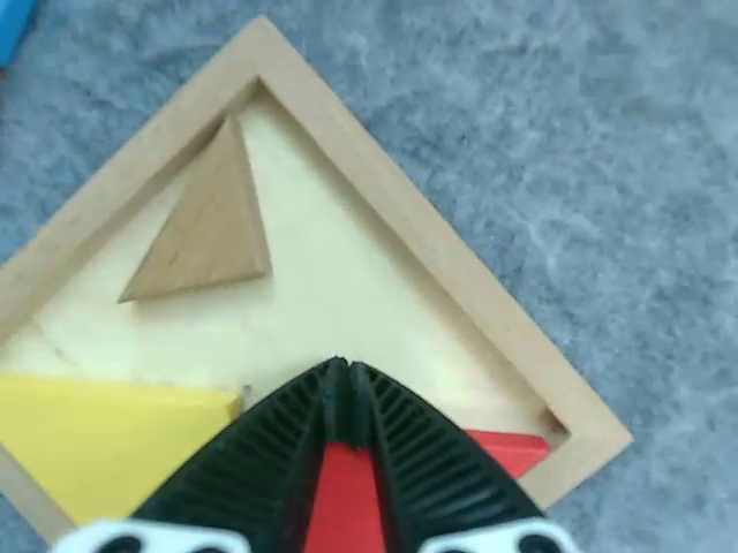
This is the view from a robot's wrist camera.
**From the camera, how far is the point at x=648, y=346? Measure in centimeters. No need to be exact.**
12 centimeters

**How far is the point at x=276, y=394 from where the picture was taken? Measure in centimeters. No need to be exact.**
10 centimeters

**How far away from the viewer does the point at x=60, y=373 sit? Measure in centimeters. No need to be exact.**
12 centimeters

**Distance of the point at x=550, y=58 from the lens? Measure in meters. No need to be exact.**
0.11 meters

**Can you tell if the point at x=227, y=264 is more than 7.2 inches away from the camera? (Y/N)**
N

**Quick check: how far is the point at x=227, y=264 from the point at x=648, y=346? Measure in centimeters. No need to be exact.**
10 centimeters

